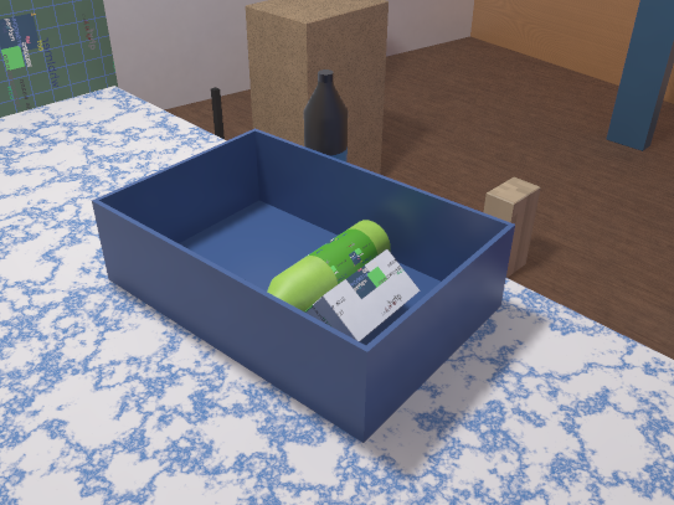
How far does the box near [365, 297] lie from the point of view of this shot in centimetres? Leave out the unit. 109.9
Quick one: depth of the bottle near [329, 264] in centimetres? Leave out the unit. 117.1
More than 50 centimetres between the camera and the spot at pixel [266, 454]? Yes.
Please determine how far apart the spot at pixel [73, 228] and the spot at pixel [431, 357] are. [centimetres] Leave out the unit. 81.5
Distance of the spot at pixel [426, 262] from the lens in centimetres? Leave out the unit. 127.5
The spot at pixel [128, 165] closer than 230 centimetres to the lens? Yes.
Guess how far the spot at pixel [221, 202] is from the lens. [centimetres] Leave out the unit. 142.5
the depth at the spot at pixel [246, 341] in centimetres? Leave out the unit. 104.5
